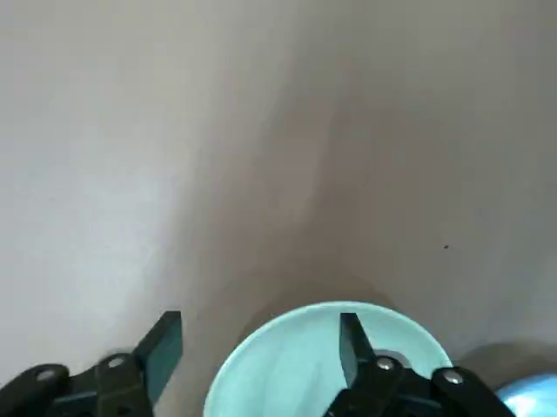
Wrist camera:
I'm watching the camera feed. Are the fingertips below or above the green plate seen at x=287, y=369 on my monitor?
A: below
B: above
B: above
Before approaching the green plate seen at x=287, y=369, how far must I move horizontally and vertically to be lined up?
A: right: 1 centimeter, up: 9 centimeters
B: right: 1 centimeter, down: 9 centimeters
B: right: 1 centimeter, down: 9 centimeters
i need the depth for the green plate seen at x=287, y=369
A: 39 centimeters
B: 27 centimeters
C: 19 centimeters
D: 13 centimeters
B: 27 centimeters
